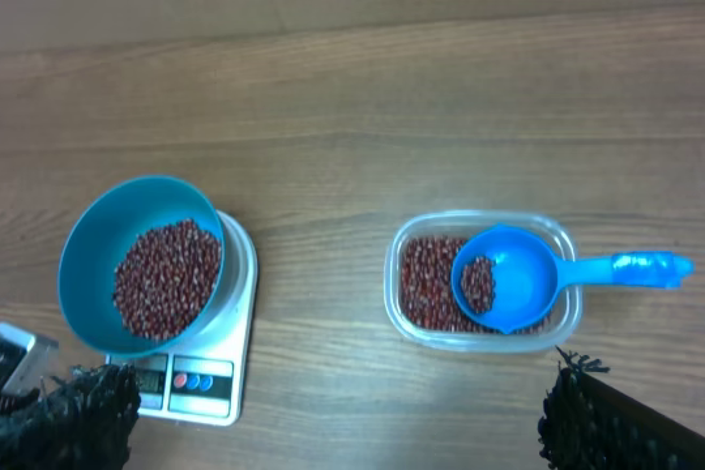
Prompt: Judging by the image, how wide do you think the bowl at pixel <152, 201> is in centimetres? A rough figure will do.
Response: 15 cm

